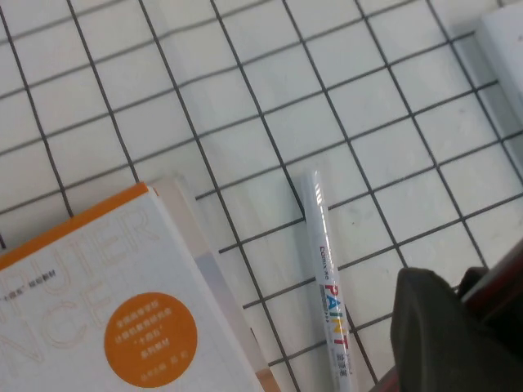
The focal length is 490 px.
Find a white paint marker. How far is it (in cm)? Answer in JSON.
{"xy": [327, 287], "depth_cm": 30.5}
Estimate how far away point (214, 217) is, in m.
0.327
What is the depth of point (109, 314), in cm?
27.5
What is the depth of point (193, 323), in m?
0.273
